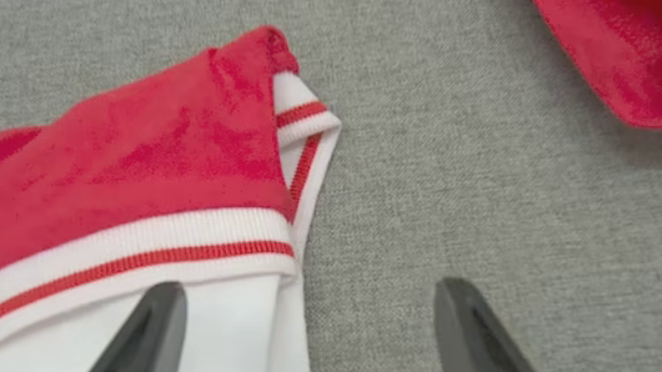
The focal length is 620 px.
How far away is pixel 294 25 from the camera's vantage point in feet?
0.63

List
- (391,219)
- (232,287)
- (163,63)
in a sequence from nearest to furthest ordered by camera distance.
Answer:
(232,287)
(391,219)
(163,63)

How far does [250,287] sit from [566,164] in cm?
8.8

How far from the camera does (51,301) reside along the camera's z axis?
0.425ft

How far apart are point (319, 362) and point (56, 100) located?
0.371ft

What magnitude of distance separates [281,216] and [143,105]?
0.05 metres

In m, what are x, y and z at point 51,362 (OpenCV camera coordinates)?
(-0.060, 0.038, 0.126)

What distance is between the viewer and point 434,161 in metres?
0.16

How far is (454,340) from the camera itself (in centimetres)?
9.5

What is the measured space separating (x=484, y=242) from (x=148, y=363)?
9.4cm

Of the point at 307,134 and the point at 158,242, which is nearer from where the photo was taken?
the point at 158,242

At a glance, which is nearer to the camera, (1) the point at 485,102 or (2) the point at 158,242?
(2) the point at 158,242

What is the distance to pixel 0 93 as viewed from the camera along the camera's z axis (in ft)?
0.62

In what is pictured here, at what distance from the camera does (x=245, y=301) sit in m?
0.13

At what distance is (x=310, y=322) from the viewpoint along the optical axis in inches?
5.66

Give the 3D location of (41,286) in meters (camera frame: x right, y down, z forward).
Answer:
(-0.064, 0.022, 0.131)

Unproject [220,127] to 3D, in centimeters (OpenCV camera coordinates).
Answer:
(-2.7, -1.4, 14.7)

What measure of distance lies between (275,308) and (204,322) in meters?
0.02

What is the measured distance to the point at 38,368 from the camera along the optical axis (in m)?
0.13

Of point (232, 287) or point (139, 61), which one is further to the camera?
point (139, 61)

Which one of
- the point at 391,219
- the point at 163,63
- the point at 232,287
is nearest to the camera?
the point at 232,287

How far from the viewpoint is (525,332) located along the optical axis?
0.462 ft

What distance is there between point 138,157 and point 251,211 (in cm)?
3.2
